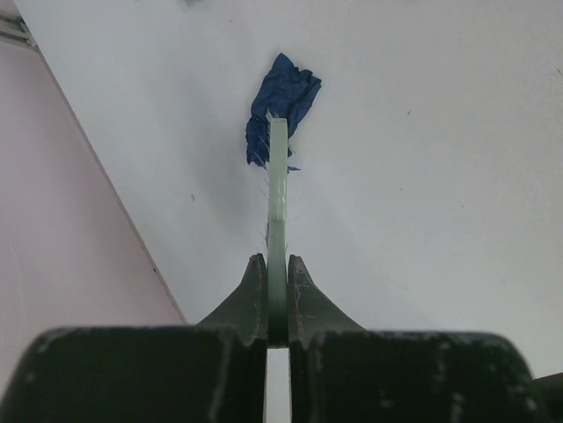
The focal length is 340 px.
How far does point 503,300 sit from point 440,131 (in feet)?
0.555

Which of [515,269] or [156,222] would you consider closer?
[515,269]

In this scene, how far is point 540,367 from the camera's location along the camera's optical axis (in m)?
0.320

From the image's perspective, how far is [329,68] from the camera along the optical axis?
34.1cm

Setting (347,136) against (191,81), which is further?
(191,81)

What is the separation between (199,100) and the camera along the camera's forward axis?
39.8cm

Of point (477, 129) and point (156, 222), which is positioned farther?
point (156, 222)

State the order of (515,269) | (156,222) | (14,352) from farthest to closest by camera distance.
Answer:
1. (156,222)
2. (14,352)
3. (515,269)

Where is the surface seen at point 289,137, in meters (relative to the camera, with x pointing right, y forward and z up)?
(0.006, 0.364, 0.082)

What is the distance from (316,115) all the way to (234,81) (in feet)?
0.335

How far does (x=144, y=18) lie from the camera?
0.405m

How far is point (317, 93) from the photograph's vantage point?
0.350 meters

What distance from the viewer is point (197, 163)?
0.414 meters

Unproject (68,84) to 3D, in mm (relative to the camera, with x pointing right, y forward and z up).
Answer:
(-296, 465, 178)

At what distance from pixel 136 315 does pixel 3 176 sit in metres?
0.235

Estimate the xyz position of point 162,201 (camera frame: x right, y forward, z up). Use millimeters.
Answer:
(-158, 443, 17)

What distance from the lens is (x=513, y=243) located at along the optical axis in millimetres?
310

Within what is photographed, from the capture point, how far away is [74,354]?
0.040 m

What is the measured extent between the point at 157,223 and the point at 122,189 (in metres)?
0.069

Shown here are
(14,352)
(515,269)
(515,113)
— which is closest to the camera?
(515,113)

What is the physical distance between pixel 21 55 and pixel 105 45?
17.9cm

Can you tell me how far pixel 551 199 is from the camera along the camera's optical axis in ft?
0.965

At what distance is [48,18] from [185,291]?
0.408m
